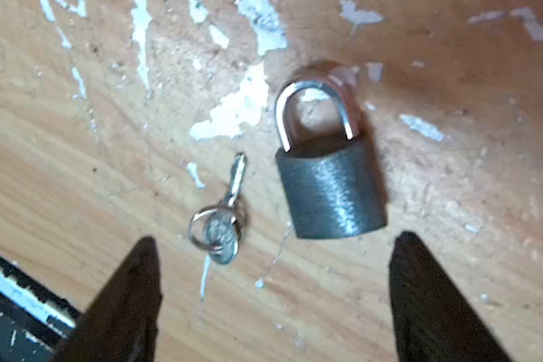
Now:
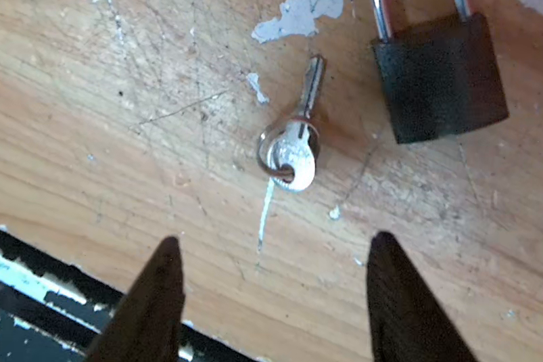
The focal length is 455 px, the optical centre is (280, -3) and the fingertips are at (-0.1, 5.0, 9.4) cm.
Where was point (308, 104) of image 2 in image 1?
[233, 193]
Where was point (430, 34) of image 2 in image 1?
[322, 151]
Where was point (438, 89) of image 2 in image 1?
[329, 198]
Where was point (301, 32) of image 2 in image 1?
[228, 134]
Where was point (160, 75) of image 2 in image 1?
[123, 158]
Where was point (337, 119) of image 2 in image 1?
[258, 207]
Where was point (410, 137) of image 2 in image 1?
[306, 234]
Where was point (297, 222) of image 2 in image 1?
[230, 287]
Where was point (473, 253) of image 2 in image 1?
[373, 331]
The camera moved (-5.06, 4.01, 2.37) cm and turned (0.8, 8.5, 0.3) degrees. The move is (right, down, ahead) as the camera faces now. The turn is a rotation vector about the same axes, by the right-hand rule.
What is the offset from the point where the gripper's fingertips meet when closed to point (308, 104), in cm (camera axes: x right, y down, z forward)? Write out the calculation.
In image 1: (233, 193)
Lens distortion: small
Without the rotation = (233, 193) rotated by (-0.8, -8.5, -0.3) degrees = (164, 206)
Shift in x = 164 - 308 = -144 px
Pixels from centre = 164 - 280 = -116 px
Depth = (focal length * move right - pixels from centre * move ahead) / shift = (455 * (-5.06) - (-116) * 2.37) / (-144) = (-2302.3 - (-274.92)) / (-144) = -2027.38 / (-144) = 14.1 cm
Right of the camera ≈ 0.9 cm
Down from the camera ≈ 3.1 cm
Offset = (right, down, depth) - fingertips = (0.9, 3.1, 14.1) - (-0.1, 5.0, 9.4) = (1.0, -1.9, 4.7) cm
If I closed now, would that point be between the fingertips? no
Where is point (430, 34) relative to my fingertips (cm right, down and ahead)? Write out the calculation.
In image 1: (322, 151)
Lens distortion: small
Without the rotation = (322, 151) rotated by (-0.8, -8.5, -0.3) degrees = (255, 158)
Shift in x = 255 - 430 = -175 px
Pixels from centre = 255 - 280 = -25 px
Depth = (focal length * move right - pixels from centre * move ahead) / shift = (455 * (-5.06) - (-25) * 2.37) / (-175) = (-2302.3 - (-59.25)) / (-175) = -2243.05 / (-175) = 12.8 cm
Right of the camera = (x - centre x) * depth / focal length = (430 - 280) * 12.8 / 455 = 4.2 cm
Down from the camera = (y - centre y) * depth / focal length = (34 - (-3)) * 12.8 / 455 = 1.0 cm
Offset = (right, down, depth) - fingertips = (4.2, 1.0, 12.8) - (-0.1, 5.0, 9.4) = (4.3, -4.0, 3.4) cm
If I closed now, would that point be between the fingertips? no
